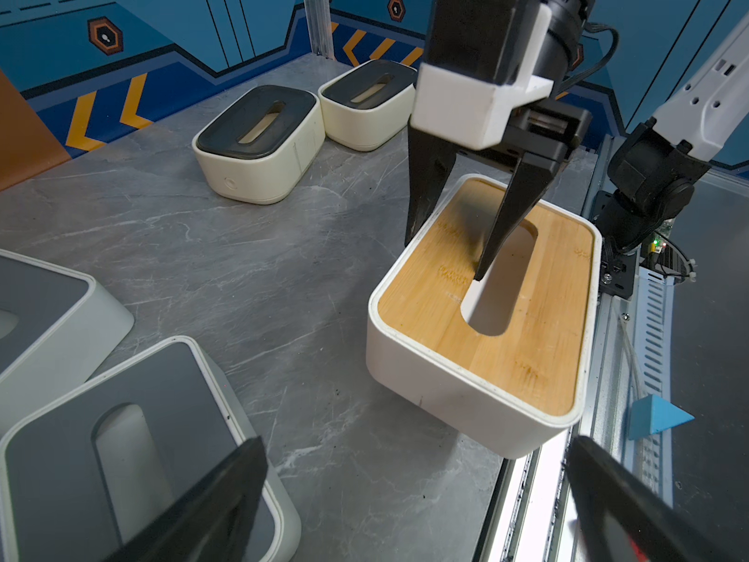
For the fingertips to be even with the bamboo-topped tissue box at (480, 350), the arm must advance 2.8 inches.
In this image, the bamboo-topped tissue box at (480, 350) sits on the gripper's right.
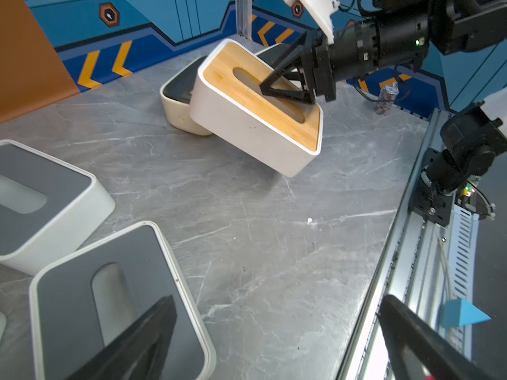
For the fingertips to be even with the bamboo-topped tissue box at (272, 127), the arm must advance 8.0 inches.
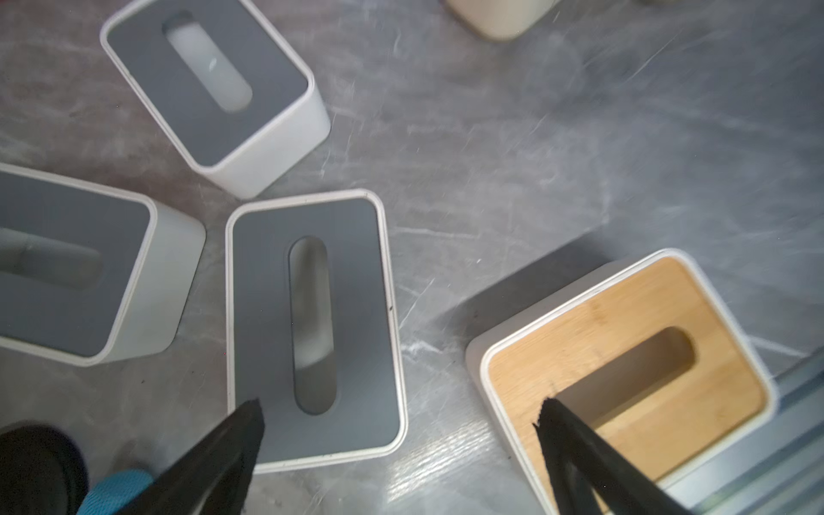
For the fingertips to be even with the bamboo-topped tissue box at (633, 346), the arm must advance 3.6 inches.
